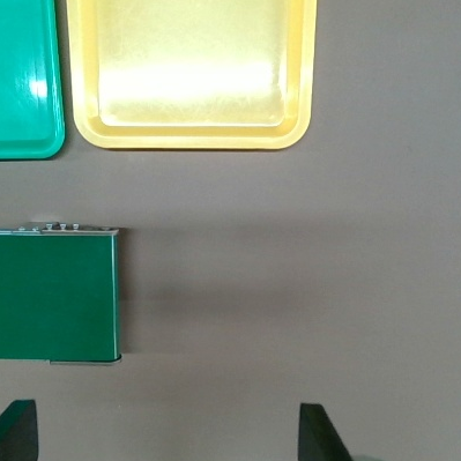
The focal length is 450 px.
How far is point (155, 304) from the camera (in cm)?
57.6
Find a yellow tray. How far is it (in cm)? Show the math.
Location: (190, 59)
Endpoints: (72, 60), (312, 60)
Apparent size = 312 - 72 = 240 px
Physical size ≈ 26.6 cm
Depth = focal length × physical size / apparent size = 450 × 26.6 / 240 = 49.9 cm
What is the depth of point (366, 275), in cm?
56.8
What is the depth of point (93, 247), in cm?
49.3
